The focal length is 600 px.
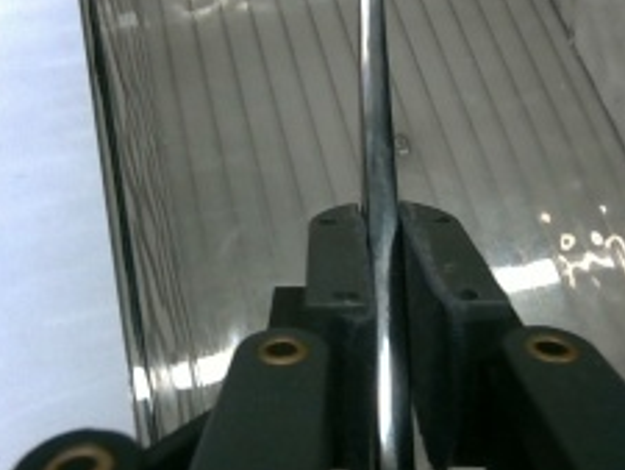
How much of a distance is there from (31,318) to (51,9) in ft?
0.369

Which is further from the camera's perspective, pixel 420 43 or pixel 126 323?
pixel 420 43

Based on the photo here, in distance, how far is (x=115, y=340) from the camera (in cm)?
17.3

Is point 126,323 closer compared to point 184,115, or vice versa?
point 126,323

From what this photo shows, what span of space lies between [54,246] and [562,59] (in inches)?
7.09

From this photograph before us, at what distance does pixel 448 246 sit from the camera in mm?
93

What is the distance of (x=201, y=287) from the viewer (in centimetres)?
17.5

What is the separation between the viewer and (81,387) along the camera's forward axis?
16.8 centimetres

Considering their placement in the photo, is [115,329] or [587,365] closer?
[587,365]

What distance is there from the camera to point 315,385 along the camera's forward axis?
0.216ft

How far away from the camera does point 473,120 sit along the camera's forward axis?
0.651ft

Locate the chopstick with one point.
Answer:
(376, 129)

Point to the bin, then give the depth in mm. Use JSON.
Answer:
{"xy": [243, 115], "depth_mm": 196}

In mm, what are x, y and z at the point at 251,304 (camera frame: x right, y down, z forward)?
(-17, 20, 174)

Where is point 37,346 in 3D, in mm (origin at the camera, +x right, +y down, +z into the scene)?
(-77, 31, 171)

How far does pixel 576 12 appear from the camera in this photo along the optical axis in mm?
205

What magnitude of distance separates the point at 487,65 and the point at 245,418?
0.178 meters

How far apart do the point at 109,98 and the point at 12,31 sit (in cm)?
12.2

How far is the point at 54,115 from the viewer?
19.8 cm
